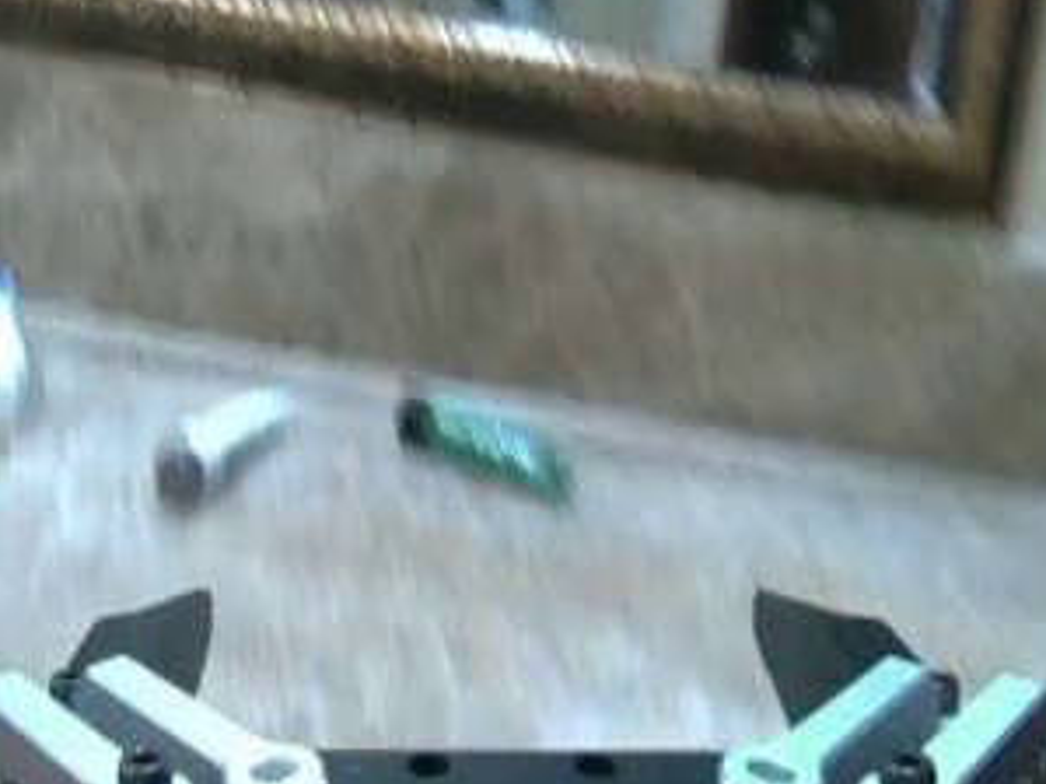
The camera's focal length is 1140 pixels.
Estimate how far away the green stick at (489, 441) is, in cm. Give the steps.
True size ~ 10.0 cm
Opposite edges: (401, 406), (570, 474)
Apparent size = sqrt((570 - 401)**2 + (474 - 406)**2) = 182 px
Depth = focal length * true size / apparent size = 1140 * 10.0 / 182 = 62.6 cm
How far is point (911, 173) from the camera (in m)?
0.716
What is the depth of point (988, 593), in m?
0.603
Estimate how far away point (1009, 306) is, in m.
0.728
